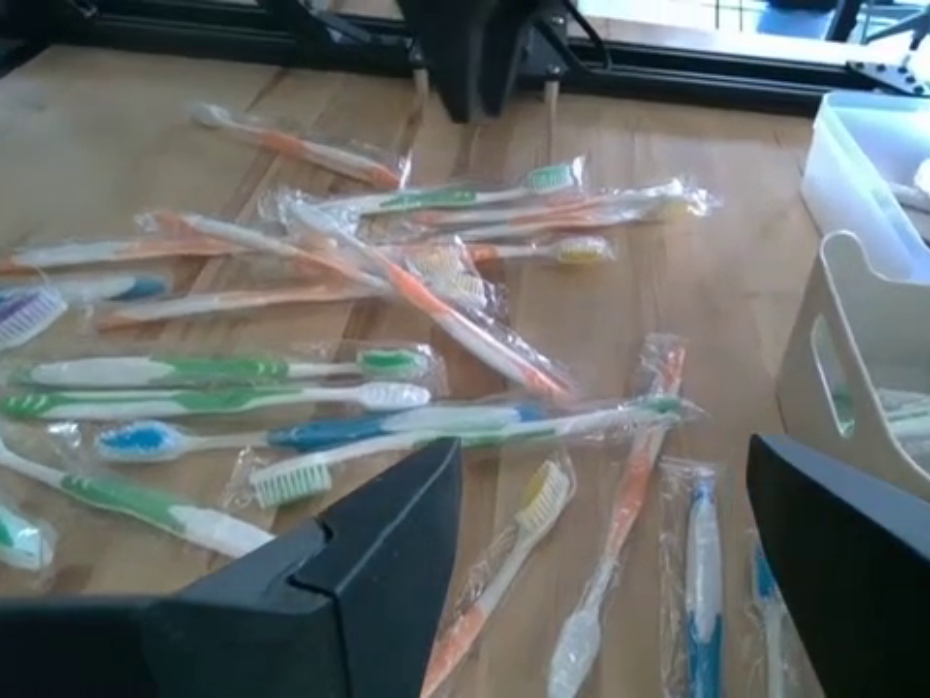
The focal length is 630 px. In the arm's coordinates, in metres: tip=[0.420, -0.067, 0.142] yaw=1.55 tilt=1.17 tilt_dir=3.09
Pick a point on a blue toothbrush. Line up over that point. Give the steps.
Blue toothbrush: at (142, 443)
Where the gripper would land: below the picture
Error right in the picture: about -0.169 m
Error up in the picture: about 0.092 m
Picture right, in the arm's axes = (cos(yaw), sin(yaw)) = (cos(1.55), sin(1.55)) = (0.021, 1.000)
Picture up, in the arm's axes = (-sin(yaw), cos(yaw)) = (-1.000, 0.021)
Move = error right * picture right + error up * picture up = -0.169 * (0.021, 1.000) + 0.092 * (-1.000, 0.021) = (-0.096, -0.167) m
New position = tip + move = (0.420, -0.067) + (-0.096, -0.167) = (0.324, -0.234) m
Length of the move = sqrt((-0.096)^2 + (-0.167)^2) = 0.193 m
Lined up to begin with (within 0.02 m)? 0.193 >= 0.02, so no
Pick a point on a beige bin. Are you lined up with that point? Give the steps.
Beige bin: at (896, 336)
Where the gripper would land: below the picture
Error right in the picture: about 0.172 m
Error up in the picture: about 0.171 m
Picture right, in the arm's axes = (cos(yaw), sin(yaw)) = (cos(1.55), sin(1.55)) = (0.021, 1.000)
Picture up, in the arm's axes = (-sin(yaw), cos(yaw)) = (-1.000, 0.021)
Move = error right * picture right + error up * picture up = 0.172 * (0.021, 1.000) + 0.171 * (-1.000, 0.021) = (-0.167, 0.176) m
New position = tip + move = (0.420, -0.067) + (-0.167, 0.176) = (0.253, 0.109) m
Length of the move = sqrt((-0.167)^2 + 0.176^2) = 0.243 m
Lined up (within 0.02 m)? 0.243 >= 0.02, so no
